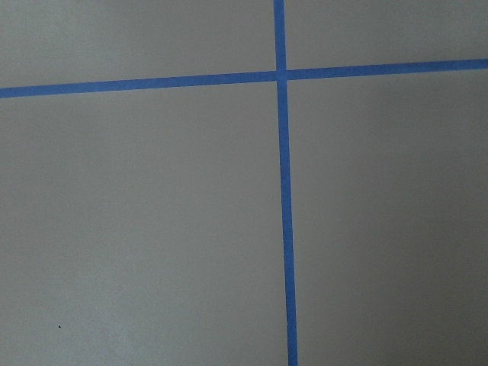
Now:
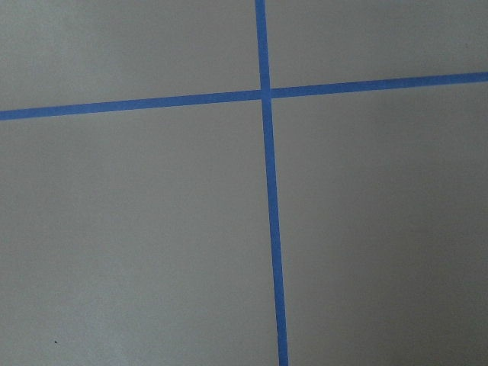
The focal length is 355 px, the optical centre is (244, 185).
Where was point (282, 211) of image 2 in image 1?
[295, 198]
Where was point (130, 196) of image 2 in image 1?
[139, 179]
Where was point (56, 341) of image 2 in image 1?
[59, 326]
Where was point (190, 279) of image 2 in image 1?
[198, 266]
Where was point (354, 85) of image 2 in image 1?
[374, 68]
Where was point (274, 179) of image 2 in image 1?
[288, 165]
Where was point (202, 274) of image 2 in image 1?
[211, 260]
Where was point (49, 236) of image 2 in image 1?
[54, 219]
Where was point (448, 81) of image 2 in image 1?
[472, 66]
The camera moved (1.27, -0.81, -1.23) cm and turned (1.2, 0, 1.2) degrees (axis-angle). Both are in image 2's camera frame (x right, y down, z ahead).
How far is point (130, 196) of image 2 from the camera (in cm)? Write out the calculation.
Match in image 1: (139, 179)
Lens distortion: small
With the camera's turn undone = (139, 179) rotated by (-1.2, 0, -1.2) degrees = (139, 189)
Disparity in x = 139 - 130 = 9 px, too small to triangulate
Estimated depth ≈ 38.1 cm
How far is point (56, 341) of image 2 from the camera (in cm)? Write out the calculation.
Match in image 1: (59, 326)
Lens distortion: small
With the camera's turn undone = (59, 326) rotated by (-1.2, 0, -1.2) degrees = (60, 339)
Disparity in x = 60 - 56 = 4 px, too small to triangulate
Estimated depth ≈ 39.6 cm
